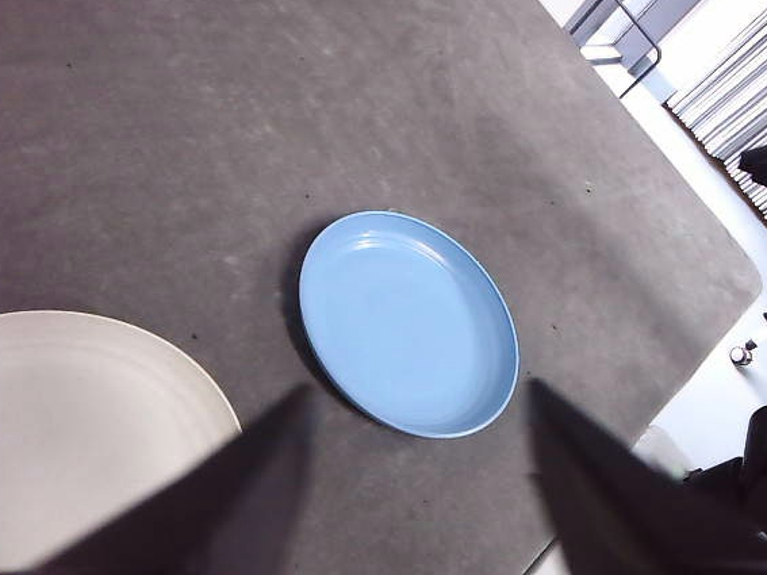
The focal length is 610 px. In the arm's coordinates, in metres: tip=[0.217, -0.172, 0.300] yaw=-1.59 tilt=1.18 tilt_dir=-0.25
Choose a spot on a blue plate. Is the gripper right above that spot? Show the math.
Blue plate: at (410, 330)
Going straight down, the gripper lands: below the image
Error right in the image ≈ 0.131 m
Error up in the image ≈ 0.235 m
Image right, in the arm's axes = (cos(yaw), sin(yaw)) = (cos(-1.59), sin(-1.59)) = (-0.019, -1.000)
Image up, in the arm's axes = (-sin(yaw), cos(yaw)) = (1.000, -0.019)
Move = error right * image right + error up * image up = 0.131 * (-0.019, -1.000) + 0.235 * (1.000, -0.019) = (0.233, -0.135) m
New position = tip + move = (0.217, -0.172) + (0.233, -0.135) = (0.450, -0.307) m
Length of the move = sqrt(0.233^2 + (-0.135)^2) = 0.269 m
Lined up (within 0.02 m)? 0.269 >= 0.02, so no
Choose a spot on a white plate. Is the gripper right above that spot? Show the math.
White plate: at (98, 411)
Going straight down, the gripper lands: below the image
Error right in the image ≈ -0.065 m
Error up in the image ≈ 0.112 m
Image right, in the arm's axes = (cos(yaw), sin(yaw)) = (cos(-1.59), sin(-1.59)) = (-0.019, -1.000)
Image up, in the arm's axes = (-sin(yaw), cos(yaw)) = (1.000, -0.019)
Move = error right * image right + error up * image up = -0.065 * (-0.019, -1.000) + 0.112 * (1.000, -0.019) = (0.113, 0.063) m
New position = tip + move = (0.217, -0.172) + (0.113, 0.063) = (0.330, -0.109) m
Length of the move = sqrt(0.113^2 + 0.063^2) = 0.129 m
Lined up (within 0.02 m)? 0.129 >= 0.02, so no
